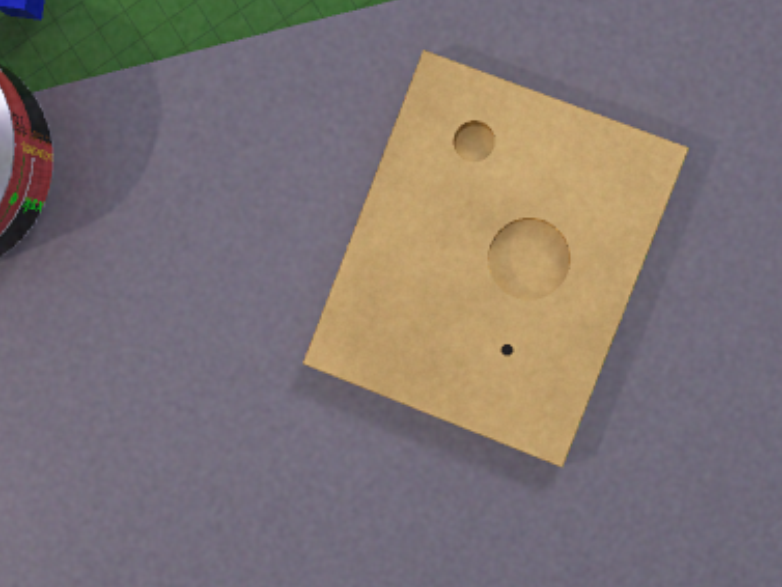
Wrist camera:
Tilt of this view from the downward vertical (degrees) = 10
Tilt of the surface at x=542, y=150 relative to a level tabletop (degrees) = 0
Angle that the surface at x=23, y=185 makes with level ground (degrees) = 90
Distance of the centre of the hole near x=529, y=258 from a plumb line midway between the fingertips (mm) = 84
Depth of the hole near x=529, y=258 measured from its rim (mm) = 5
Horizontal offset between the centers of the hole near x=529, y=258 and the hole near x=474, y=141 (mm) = 47
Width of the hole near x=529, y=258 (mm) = 30
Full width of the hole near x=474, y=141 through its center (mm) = 15
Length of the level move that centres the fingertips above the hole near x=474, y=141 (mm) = 127
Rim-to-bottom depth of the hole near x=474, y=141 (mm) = 7
